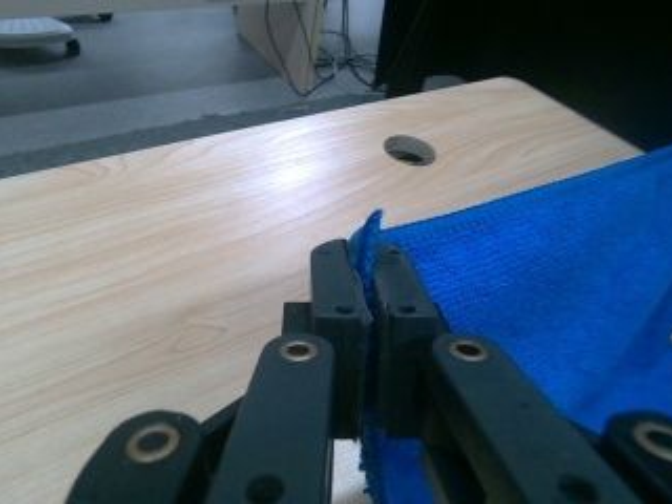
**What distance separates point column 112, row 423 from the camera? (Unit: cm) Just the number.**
21.1

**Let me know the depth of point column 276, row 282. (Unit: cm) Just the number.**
29.0

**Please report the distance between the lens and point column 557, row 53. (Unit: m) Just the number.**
1.246

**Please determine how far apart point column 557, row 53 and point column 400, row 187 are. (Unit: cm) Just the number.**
112.1

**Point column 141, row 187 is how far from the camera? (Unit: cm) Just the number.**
32.9

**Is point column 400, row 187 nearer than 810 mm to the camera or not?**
yep

